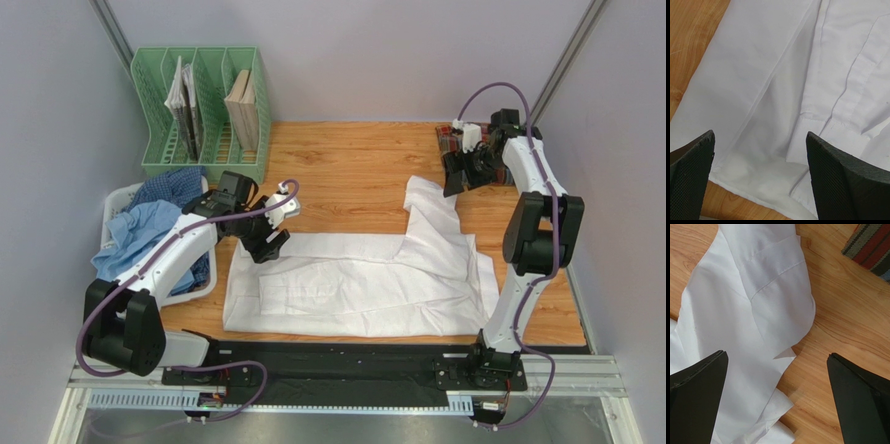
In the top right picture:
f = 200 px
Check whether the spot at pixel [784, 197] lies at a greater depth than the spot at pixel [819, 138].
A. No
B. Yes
B
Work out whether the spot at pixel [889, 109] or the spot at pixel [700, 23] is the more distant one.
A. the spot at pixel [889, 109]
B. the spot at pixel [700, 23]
A
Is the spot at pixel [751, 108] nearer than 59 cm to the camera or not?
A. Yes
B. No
A
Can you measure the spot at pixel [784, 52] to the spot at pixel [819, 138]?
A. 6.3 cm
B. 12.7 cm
B
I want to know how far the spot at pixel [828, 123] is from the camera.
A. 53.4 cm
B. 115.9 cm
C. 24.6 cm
C
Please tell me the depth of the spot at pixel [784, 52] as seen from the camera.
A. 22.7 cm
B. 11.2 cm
A
